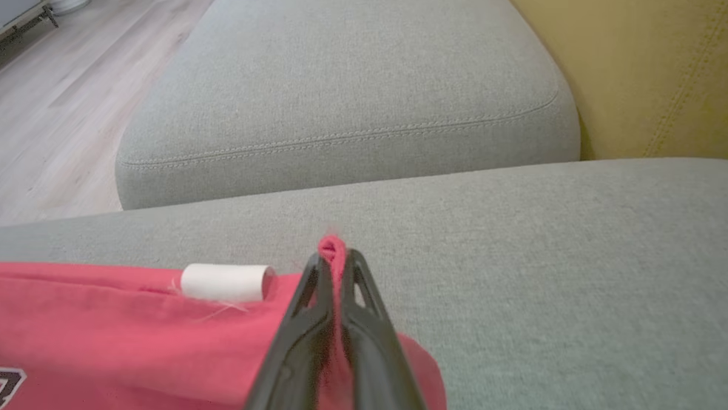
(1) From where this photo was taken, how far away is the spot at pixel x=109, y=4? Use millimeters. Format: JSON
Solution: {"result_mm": 2394}
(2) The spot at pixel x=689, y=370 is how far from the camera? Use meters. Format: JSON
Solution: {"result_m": 0.158}
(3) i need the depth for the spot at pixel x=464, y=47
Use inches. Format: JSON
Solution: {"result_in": 17.1}
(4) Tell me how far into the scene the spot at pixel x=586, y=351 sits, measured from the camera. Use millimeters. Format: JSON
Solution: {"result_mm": 167}
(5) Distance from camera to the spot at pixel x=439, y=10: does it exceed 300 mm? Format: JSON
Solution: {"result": true}
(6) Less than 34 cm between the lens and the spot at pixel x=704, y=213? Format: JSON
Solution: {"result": true}
